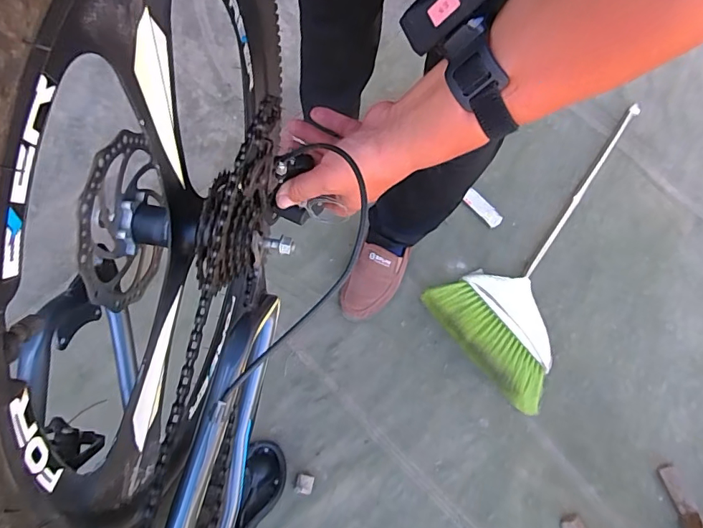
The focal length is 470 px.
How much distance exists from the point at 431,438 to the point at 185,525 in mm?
630

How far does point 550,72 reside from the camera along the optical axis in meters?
0.287

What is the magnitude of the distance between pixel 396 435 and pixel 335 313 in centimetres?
25.3

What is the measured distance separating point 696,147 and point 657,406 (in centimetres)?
67.0

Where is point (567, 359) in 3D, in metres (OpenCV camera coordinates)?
(0.427, 0.189, 0.920)

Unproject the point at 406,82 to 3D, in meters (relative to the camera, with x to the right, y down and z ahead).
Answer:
(0.130, -0.428, 1.098)

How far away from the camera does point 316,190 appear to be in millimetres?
402

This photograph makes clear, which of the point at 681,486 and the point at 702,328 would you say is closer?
the point at 681,486

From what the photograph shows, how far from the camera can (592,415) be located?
0.891 meters

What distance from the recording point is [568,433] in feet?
2.869

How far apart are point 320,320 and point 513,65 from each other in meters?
0.687

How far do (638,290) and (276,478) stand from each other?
817 mm

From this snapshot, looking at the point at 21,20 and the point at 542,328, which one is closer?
the point at 21,20

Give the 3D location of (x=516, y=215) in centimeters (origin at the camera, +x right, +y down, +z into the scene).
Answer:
(36.6, -10.8, 103.6)

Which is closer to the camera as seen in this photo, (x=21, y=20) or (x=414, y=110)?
(x=21, y=20)

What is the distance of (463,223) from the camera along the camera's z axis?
102.5cm

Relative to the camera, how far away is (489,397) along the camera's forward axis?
2.900 feet

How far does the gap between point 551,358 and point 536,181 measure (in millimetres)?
418

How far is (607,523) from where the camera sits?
82.6 centimetres

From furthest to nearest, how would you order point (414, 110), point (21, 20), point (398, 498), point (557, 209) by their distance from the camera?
1. point (557, 209)
2. point (398, 498)
3. point (414, 110)
4. point (21, 20)

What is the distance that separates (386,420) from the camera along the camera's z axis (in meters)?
0.849

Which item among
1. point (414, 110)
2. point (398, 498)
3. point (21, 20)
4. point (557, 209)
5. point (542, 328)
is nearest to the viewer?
point (21, 20)

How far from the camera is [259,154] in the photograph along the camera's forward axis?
1.232 ft
